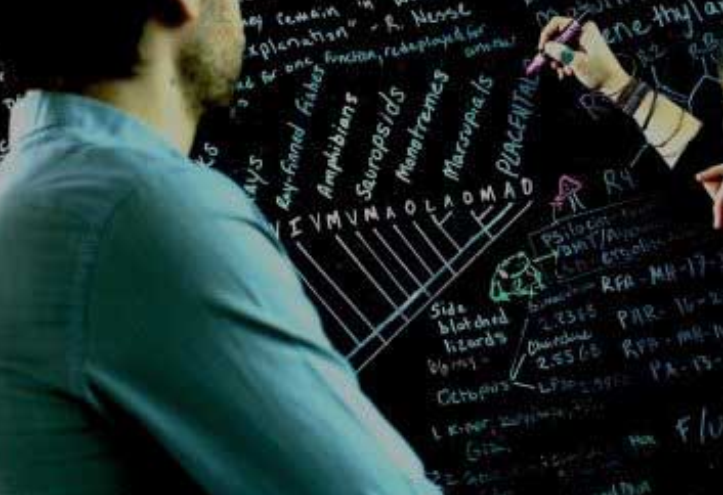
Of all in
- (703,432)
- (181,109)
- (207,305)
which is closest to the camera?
(207,305)

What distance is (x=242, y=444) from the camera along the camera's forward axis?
1018 millimetres

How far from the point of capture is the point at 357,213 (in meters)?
3.15

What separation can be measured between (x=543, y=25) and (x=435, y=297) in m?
0.82

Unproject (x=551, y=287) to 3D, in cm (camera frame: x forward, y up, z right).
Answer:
(311, -11, 52)

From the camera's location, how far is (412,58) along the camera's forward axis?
3140 mm

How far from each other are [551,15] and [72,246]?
7.62 ft

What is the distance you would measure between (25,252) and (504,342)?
2.19 m

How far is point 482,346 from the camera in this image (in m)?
3.13

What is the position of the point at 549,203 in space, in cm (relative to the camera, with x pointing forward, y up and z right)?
(312, 12, 52)

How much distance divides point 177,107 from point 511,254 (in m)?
1.93

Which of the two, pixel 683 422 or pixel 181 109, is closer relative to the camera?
pixel 181 109

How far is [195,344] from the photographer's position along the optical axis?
101cm

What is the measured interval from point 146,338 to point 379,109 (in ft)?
7.17

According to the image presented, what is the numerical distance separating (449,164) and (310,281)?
0.50 m

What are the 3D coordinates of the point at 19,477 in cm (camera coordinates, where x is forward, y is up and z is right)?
(107, -21, -31)

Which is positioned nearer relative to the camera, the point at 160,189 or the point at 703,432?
the point at 160,189

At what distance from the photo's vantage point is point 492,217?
3128mm

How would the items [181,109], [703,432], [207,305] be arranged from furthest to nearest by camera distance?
1. [703,432]
2. [181,109]
3. [207,305]

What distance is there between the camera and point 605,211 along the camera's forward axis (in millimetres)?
3108

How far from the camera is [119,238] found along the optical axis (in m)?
1.03

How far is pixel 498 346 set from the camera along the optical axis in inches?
123
